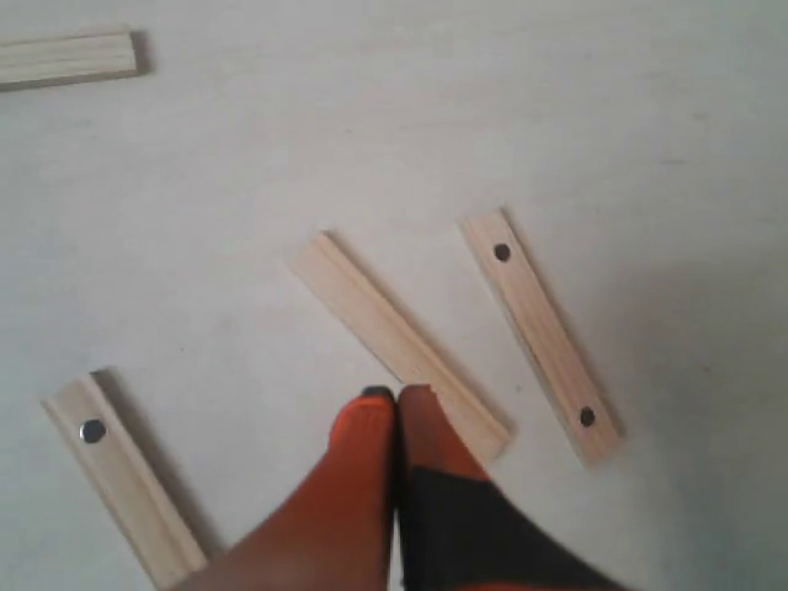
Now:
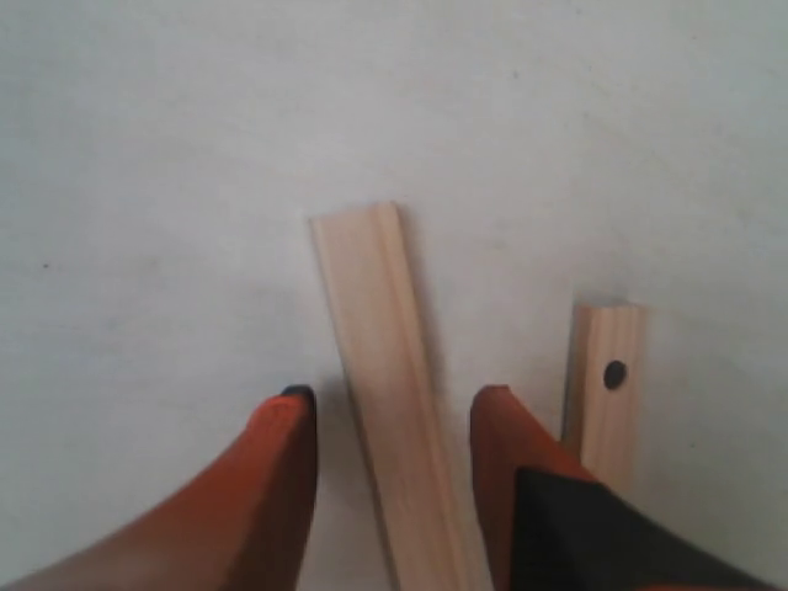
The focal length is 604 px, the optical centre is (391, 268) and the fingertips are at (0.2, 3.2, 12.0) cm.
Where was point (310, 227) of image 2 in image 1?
[290, 267]
